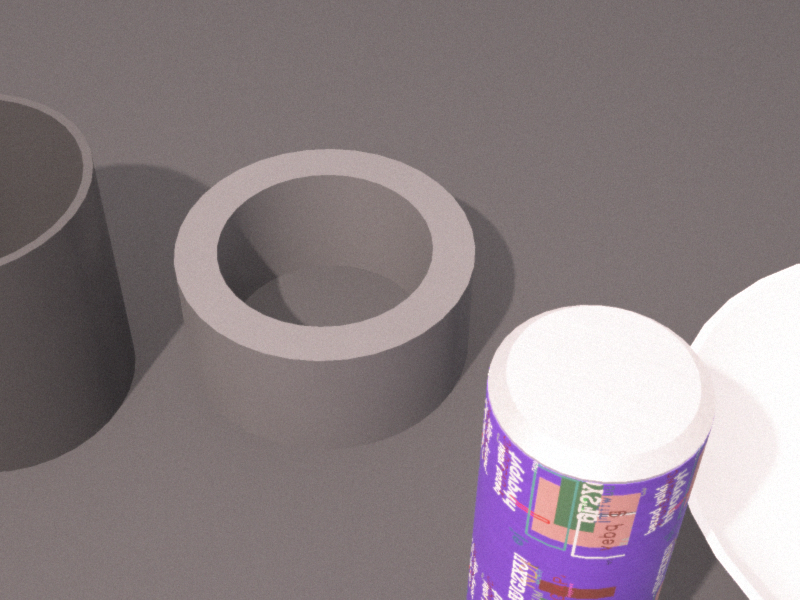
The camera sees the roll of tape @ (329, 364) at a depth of 408 millimeters.
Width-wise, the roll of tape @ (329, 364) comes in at 101 millimeters.
